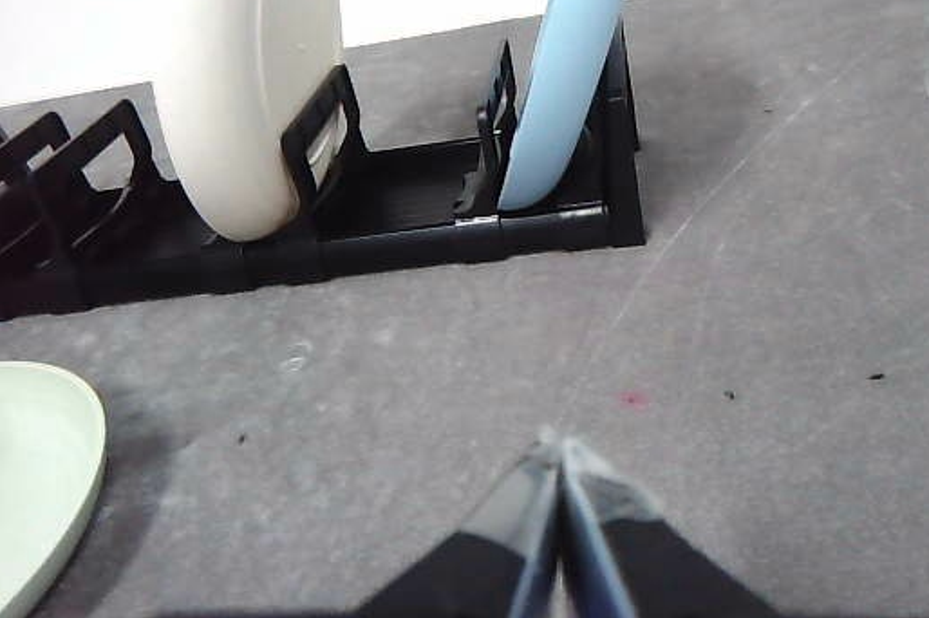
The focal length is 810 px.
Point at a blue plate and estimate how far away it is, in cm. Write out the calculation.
Position in the image: (584, 31)
Edges: (538, 31), (608, 49)
Size in the image = √((608 - 538)² + (49 - 31)²) = 72 px
Real size ≈ 2.9 cm
Distance = focal length × real size / size in the image = 810 × 2.9 / 72 = 32.6 cm
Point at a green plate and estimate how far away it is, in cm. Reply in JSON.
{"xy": [33, 474], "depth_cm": 33.0}
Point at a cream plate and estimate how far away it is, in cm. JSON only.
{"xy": [252, 38], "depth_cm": 34.7}
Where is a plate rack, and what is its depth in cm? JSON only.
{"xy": [422, 201], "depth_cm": 45.9}
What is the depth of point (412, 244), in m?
0.409
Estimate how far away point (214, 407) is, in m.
0.350
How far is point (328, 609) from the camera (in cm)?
25.5
